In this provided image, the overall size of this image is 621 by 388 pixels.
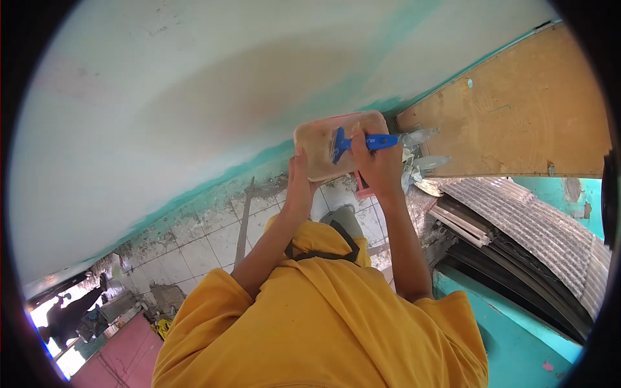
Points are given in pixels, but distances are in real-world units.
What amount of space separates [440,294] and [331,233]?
1.606 metres

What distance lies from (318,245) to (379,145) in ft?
0.880

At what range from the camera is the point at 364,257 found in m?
0.486

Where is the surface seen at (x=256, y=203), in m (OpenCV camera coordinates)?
(-0.393, 0.018, 1.311)

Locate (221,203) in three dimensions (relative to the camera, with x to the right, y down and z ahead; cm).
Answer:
(-65.1, 2.0, 128.9)

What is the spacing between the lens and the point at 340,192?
135.4 centimetres

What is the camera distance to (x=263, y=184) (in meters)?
1.307

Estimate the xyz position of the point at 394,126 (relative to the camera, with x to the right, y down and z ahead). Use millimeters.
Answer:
(619, -570, 1363)

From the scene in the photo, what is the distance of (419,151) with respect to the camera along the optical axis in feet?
3.078

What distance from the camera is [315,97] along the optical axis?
563 millimetres

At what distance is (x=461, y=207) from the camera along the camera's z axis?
116.3 cm

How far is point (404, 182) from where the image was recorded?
2.867 ft

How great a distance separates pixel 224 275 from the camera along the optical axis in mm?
321

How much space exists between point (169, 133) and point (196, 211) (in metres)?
0.840

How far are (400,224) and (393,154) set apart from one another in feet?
0.389

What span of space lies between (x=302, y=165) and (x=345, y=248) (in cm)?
23.5

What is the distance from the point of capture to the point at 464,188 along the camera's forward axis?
127.0 cm
